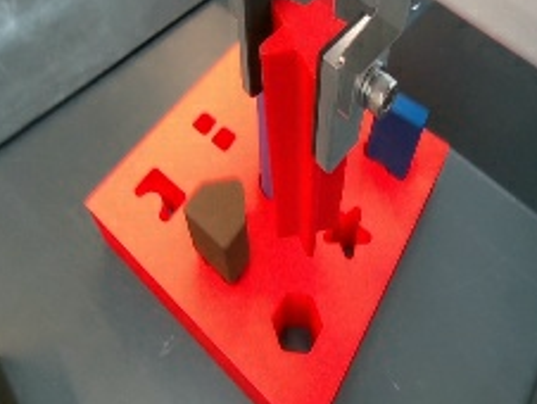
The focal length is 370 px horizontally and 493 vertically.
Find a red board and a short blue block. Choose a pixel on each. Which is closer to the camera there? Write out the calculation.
Red board: pixel (212, 134), depth ≈ 34.3 cm
Short blue block: pixel (393, 139), depth ≈ 30.4 cm
Compare the depths: 30.4 < 34.3
Closer: short blue block
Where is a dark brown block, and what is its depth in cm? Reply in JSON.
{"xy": [215, 215], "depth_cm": 24.4}
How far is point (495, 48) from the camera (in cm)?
33.5
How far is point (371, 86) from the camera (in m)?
0.110
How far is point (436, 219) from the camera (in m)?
0.360
